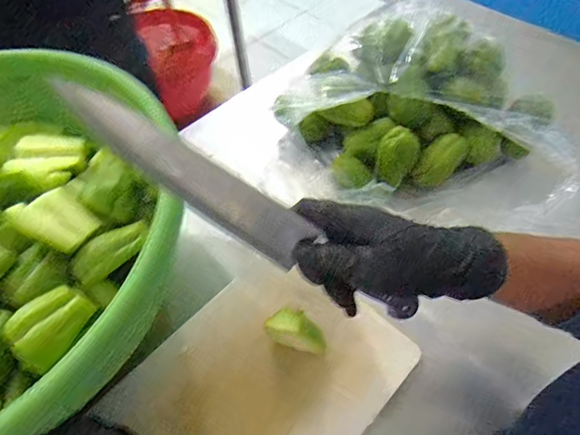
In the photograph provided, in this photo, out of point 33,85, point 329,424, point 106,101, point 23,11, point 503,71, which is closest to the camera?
point 106,101

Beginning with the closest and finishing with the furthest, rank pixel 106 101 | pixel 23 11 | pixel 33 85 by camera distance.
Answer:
pixel 106 101, pixel 33 85, pixel 23 11

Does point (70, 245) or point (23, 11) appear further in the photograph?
point (23, 11)

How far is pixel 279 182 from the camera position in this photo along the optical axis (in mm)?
611

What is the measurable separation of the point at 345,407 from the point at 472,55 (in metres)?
0.52

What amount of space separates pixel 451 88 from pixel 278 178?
11.33 inches

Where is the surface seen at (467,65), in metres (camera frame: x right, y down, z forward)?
(0.264, -0.225, 0.598)

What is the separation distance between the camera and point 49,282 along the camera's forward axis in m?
0.37

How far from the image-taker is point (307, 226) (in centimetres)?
29.4

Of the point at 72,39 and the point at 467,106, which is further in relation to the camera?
the point at 72,39

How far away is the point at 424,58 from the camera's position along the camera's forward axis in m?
0.61

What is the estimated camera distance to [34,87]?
538mm

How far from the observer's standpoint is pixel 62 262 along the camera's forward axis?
0.38 metres

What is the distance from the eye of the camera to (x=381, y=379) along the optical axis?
1.581ft

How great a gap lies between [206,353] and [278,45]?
258.9 centimetres

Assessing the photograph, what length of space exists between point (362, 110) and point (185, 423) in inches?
20.04

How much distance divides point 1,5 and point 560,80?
1.26m

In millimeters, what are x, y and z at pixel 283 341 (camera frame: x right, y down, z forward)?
(-8, 157, 510)

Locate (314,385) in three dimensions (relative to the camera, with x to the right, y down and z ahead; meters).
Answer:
(0.030, 0.204, 0.488)

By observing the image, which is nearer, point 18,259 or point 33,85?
point 18,259

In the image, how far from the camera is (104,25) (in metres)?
1.09

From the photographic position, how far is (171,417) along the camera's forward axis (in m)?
0.48

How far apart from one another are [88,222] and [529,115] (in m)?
0.60
